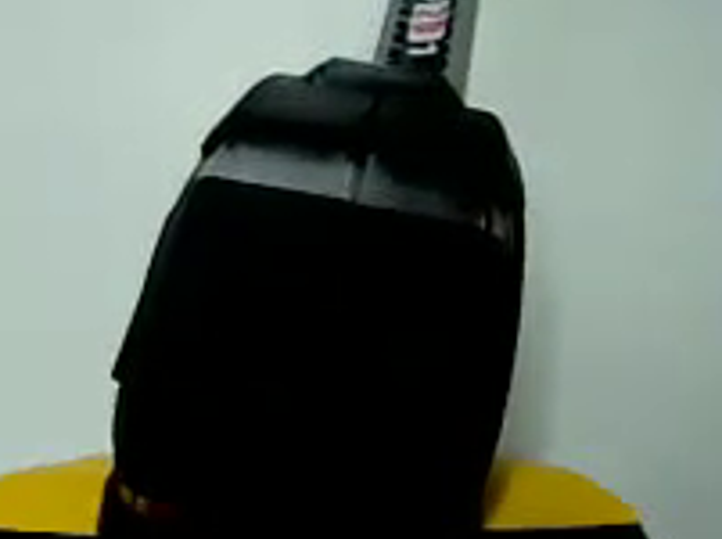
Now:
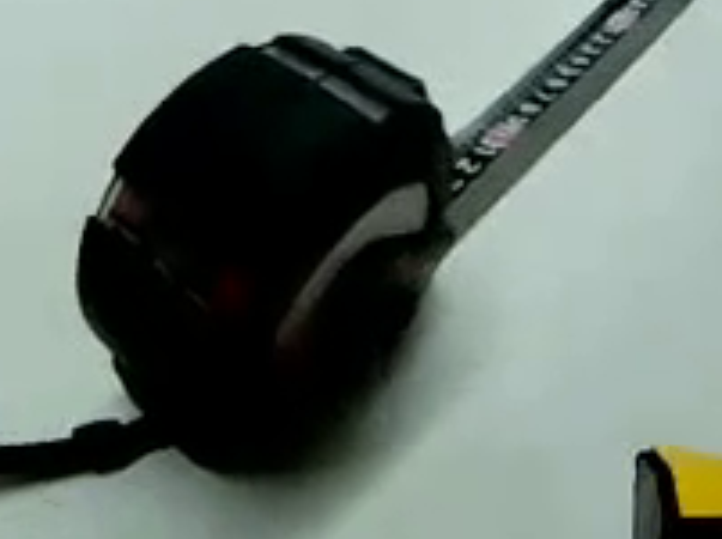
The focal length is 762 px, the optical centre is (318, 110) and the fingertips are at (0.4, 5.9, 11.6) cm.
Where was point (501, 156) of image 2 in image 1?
[447, 46]
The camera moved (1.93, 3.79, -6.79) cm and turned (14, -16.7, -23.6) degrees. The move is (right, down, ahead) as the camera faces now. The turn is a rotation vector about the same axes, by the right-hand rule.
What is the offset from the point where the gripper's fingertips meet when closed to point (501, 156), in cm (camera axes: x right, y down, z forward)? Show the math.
Same point in image 1: (447, 46)
Lens distortion: small
Without the rotation = (447, 46) rotated by (-14, 16.7, 23.6) degrees = (671, 346)
Disparity in y = 346 − 156 = 190 px
Pixels from centre = 346 − 110 = 236 px
Depth = (focal length × move down − pixels from centre × move ahead) / disparity = (762 × 3.79 − 236 × (-6.79)) / 190 = (2887.98 − (-1602.44)) / 190 = 4490.42 / 190 = 23.6 cm
Right of the camera = (x − centre x) × depth / focal length = (501 − 318) × 23.6 / 762 = 5.7 cm
Down from the camera = (y − centre y) × depth / focal length = (156 − 110) × 23.6 / 762 = 1.4 cm
From the fingertips = (right, down, depth) − fingertips = (5.7, 1.4, 23.6) − (0.4, 5.9, 11.6) = (5.3, -4.5, 12.0) cm
If I closed now, would that point be between the fingertips? no
